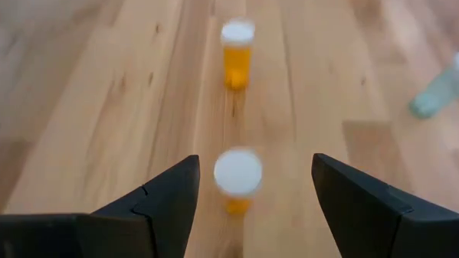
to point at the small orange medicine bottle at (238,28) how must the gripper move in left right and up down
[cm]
left 1 centimeter, up 6 centimeters
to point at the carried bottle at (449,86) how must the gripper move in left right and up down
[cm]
right 16 centimeters, up 2 centimeters
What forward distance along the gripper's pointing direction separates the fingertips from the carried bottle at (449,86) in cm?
approximately 10 centimeters
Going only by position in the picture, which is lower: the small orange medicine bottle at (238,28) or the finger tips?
the finger tips
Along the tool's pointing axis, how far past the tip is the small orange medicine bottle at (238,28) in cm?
approximately 11 centimeters
